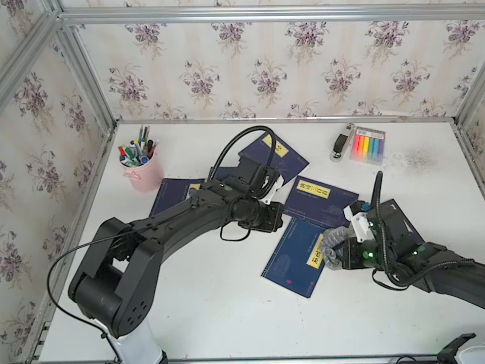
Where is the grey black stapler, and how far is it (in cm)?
(340, 147), 109.9 cm
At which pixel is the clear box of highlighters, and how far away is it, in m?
(368, 145), 1.159 m
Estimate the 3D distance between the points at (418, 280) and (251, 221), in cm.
33.9
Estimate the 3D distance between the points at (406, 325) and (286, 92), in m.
0.746
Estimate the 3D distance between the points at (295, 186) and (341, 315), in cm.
36.4
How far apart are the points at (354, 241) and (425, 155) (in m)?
0.499
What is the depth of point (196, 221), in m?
0.575
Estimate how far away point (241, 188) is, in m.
0.722
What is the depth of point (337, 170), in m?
1.112
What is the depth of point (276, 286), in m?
0.884
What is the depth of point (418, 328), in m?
0.831
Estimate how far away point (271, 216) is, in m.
0.805
